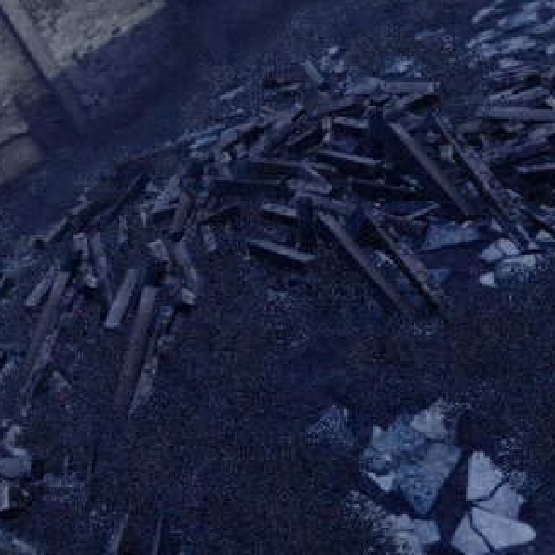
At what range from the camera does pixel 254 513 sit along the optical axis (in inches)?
177

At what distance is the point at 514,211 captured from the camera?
20.3 feet

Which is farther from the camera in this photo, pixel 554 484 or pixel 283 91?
pixel 283 91

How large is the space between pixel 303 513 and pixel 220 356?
6.30ft

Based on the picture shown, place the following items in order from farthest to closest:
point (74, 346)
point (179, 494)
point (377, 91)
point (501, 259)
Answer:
point (377, 91) > point (74, 346) > point (501, 259) > point (179, 494)

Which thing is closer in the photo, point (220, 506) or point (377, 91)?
point (220, 506)

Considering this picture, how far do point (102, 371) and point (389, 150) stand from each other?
16.4 ft

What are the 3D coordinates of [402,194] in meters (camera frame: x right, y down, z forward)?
(1.49, -1.07, 7.10)

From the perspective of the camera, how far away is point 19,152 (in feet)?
47.9

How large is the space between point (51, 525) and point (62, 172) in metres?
11.3

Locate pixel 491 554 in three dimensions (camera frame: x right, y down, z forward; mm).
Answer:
(1328, 1770, 4038)

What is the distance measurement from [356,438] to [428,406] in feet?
2.18

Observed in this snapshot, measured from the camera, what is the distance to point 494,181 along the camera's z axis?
6479 millimetres

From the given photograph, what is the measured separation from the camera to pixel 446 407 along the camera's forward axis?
4.78 meters

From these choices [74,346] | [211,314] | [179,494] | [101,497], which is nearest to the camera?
[179,494]

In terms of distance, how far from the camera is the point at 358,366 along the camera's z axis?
5.63 meters

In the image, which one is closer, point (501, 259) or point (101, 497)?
point (101, 497)

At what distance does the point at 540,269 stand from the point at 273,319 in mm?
2561

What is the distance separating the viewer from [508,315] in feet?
17.1

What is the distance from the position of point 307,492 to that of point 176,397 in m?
1.76

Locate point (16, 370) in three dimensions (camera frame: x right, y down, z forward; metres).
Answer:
(-3.72, 1.31, 7.34)

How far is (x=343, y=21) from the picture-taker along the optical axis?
543 inches

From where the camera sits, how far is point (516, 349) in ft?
15.8
